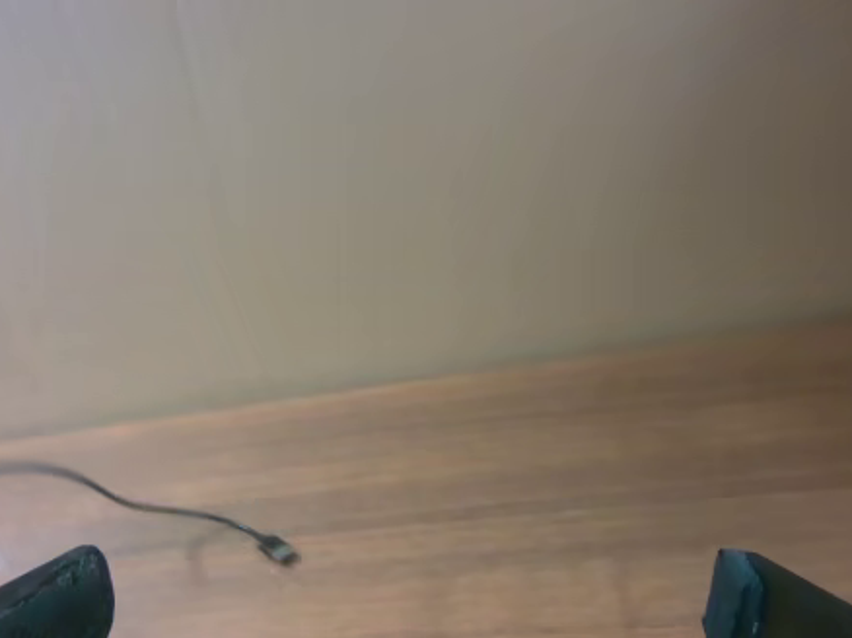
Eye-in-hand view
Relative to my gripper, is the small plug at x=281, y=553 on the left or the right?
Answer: left
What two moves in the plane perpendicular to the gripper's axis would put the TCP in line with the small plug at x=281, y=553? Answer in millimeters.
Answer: 96 to the left, 233 down
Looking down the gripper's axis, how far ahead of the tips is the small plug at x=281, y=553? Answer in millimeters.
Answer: 258
